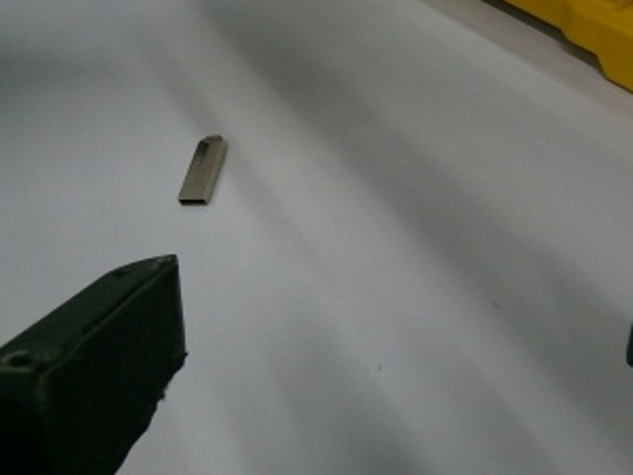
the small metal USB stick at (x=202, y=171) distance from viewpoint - 20cm
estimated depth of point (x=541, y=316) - 14cm
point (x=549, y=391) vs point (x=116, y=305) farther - Point (x=549, y=391)
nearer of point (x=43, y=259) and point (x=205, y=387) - Point (x=205, y=387)
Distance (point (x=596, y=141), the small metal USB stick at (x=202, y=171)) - 16cm
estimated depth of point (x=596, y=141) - 17cm
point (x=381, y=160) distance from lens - 19cm
